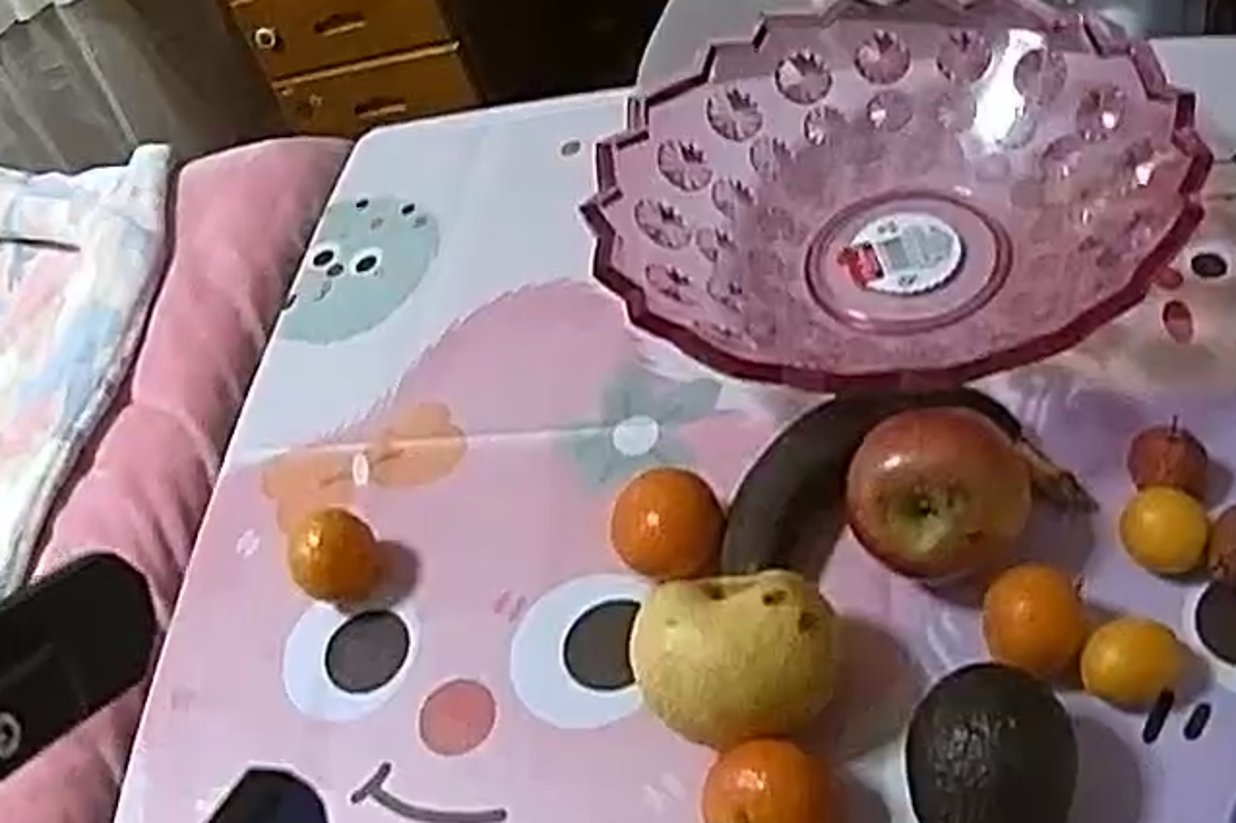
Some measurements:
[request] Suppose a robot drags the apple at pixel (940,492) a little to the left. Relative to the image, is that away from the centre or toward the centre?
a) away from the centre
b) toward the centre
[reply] b
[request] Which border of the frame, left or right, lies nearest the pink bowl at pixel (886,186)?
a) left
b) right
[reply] b
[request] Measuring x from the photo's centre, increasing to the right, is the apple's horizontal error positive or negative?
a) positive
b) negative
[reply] a
